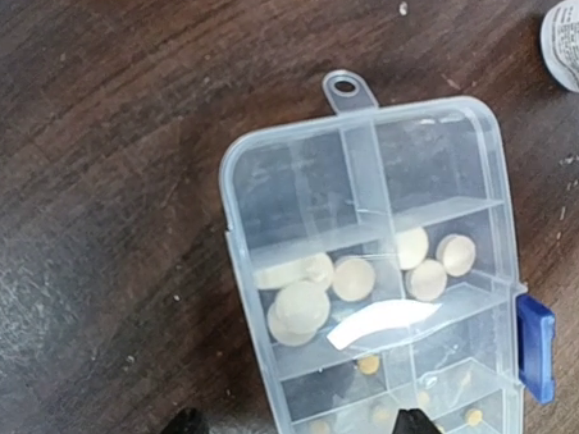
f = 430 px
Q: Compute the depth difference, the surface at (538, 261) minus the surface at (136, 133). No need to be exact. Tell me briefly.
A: That's about 27 millimeters.
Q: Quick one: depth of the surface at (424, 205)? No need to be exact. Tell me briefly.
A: Roughly 105 millimeters.
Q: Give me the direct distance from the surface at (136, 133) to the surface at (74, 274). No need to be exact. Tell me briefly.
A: About 37 millimeters.
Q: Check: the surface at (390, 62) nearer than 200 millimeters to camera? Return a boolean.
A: true
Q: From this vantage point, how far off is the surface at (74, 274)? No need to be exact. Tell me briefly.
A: Looks like 95 millimeters.
